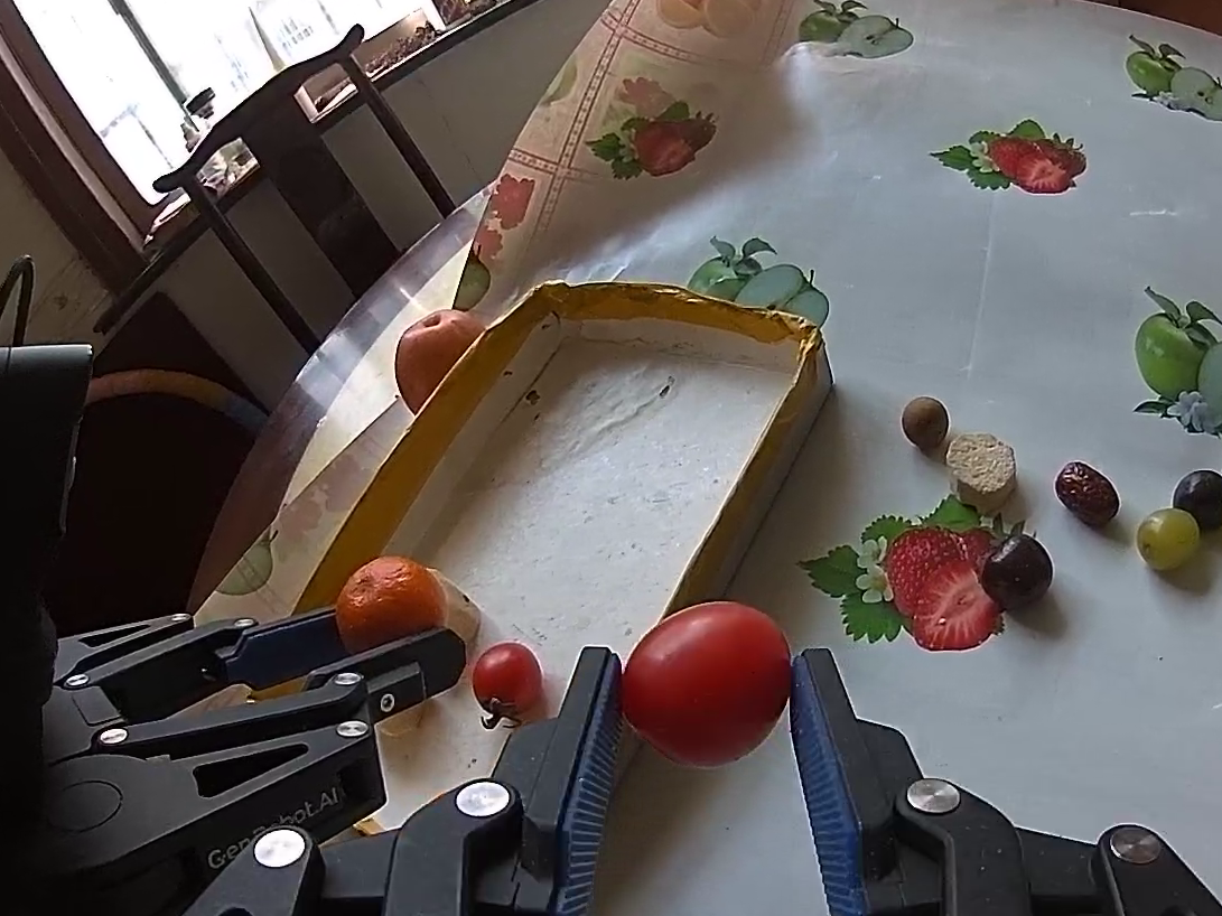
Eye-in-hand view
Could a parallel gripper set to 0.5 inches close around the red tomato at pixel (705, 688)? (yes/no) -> No
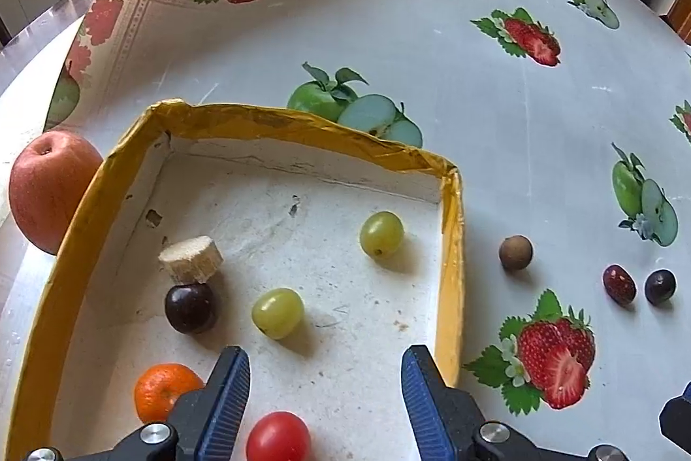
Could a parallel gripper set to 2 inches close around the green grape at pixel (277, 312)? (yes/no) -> Yes
